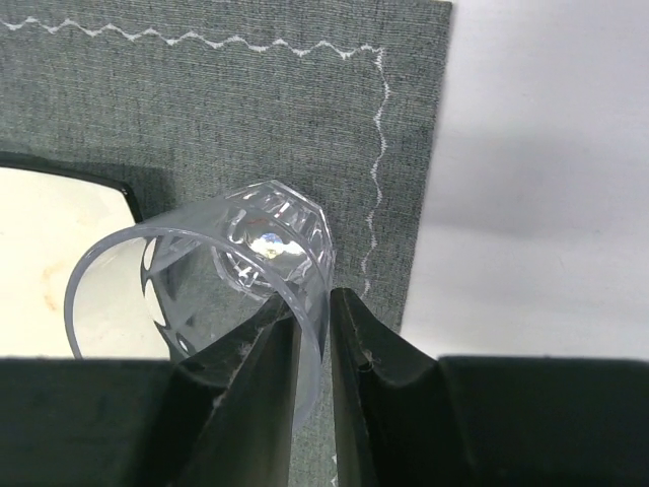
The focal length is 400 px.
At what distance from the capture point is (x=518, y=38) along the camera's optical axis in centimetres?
16.2

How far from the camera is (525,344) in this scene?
8.13 inches

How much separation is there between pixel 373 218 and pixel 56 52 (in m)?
0.187

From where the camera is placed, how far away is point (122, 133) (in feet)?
0.707

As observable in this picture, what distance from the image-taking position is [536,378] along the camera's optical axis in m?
0.033

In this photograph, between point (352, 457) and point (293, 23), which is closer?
point (352, 457)

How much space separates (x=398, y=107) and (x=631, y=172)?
0.343ft

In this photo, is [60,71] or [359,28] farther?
[60,71]

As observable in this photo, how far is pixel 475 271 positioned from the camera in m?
0.199

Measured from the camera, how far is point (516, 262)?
19.3 cm

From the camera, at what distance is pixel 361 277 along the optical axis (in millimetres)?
214

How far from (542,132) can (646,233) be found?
0.219ft

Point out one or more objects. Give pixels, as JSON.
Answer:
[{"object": "glass", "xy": [203, 274]}]

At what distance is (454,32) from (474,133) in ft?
0.141

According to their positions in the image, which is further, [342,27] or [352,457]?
[342,27]

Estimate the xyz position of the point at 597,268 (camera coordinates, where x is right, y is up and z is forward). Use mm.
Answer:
(130, -13, 186)

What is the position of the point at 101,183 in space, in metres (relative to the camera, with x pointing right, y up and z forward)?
(-0.112, 0.029, 0.201)

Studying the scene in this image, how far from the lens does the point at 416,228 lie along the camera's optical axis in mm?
198
